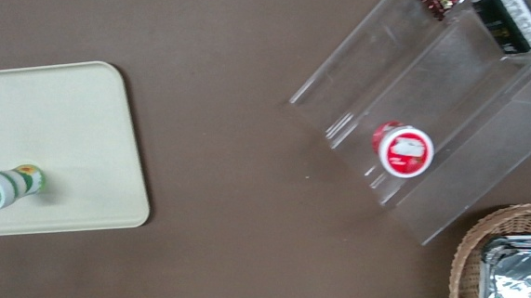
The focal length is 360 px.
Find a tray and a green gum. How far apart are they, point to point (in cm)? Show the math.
Tray: at (66, 128), depth ≈ 56.3 cm
Green gum: at (18, 186), depth ≈ 53.9 cm
Difference across the image ≈ 10.8 cm
Depth difference = 56.3 − 53.9 = 2.4 cm
Distance = √(difference across the image² + depth difference²) = √(10.8² + 2.4²) = 11.1 cm
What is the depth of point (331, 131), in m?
0.548
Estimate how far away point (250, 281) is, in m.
0.627
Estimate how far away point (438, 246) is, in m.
0.594
